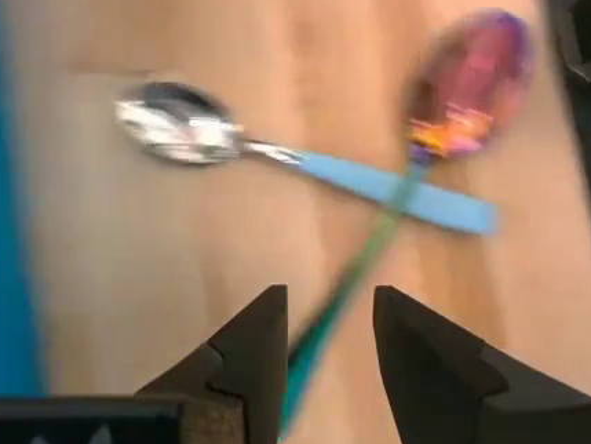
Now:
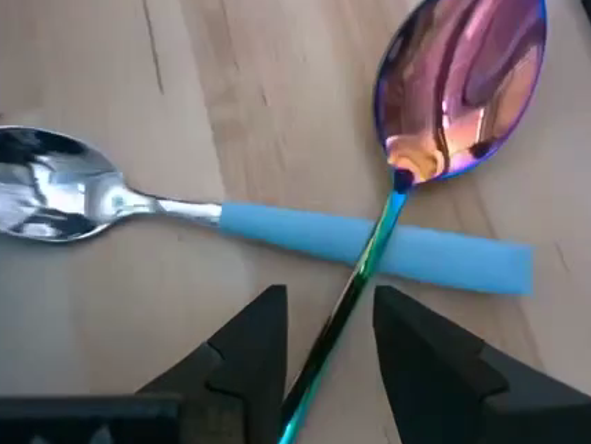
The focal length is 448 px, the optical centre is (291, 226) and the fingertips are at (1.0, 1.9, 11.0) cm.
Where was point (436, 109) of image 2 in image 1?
[447, 108]
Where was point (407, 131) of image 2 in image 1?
[429, 118]
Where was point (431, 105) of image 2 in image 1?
[447, 104]
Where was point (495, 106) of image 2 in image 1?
[486, 113]
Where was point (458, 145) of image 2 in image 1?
[458, 134]
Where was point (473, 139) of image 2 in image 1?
[469, 132]
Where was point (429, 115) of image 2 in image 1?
[444, 110]
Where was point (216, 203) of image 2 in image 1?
[299, 152]
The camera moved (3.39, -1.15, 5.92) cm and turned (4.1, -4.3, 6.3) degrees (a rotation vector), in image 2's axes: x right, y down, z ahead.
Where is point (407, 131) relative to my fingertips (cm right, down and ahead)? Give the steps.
Same point in image 1: (429, 118)
Lens distortion: small
Without the rotation = (429, 118) rotated by (-4.1, 4.3, -6.3) degrees = (453, 133)
Shift in x = 453 − 407 = 46 px
Pixels from centre = 453 − 291 = 162 px
Depth = (focal length × move right − pixels from centre × move ahead) / shift = (448 × 3.39 − 162 × 5.92) / 46 = (1518.72 − 959.04) / 46 = 559.68 / 46 = 12.2 cm
Right of the camera = (x − centre x) × depth / focal length = (407 − 291) × 12.2 / 448 = 3.2 cm
Down from the camera = (y − centre y) × depth / focal length = (131 − 226) × 12.2 / 448 = -2.6 cm
From the fingertips = (right, down, depth) − fingertips = (3.2, -2.6, 12.2) − (1.0, 1.9, 11.0) = (2.2, -4.5, 1.2) cm
Between the fingers? no
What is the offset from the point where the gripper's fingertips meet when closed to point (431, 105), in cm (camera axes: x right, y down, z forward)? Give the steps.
Same point in image 1: (447, 104)
Lens distortion: small
Without the rotation = (447, 104) rotated by (-4.1, 4.3, -6.3) degrees = (470, 117)
Shift in x = 470 − 431 = 39 px
Pixels from centre = 470 − 291 = 179 px
Depth = (focal length × move right − pixels from centre × move ahead) / shift = (448 × 3.39 − 179 × 5.92) / 39 = (1518.72 − 1059.68) / 39 = 459.04 / 39 = 11.8 cm
Right of the camera = (x − centre x) × depth / focal length = (431 − 291) × 11.8 / 448 = 3.7 cm
Down from the camera = (y − centre y) × depth / focal length = (105 − 226) × 11.8 / 448 = -3.2 cm
From the fingertips = (right, down, depth) − fingertips = (3.7, -3.2, 11.8) − (1.0, 1.9, 11.0) = (2.7, -5.1, 0.8) cm
Between the fingers? no
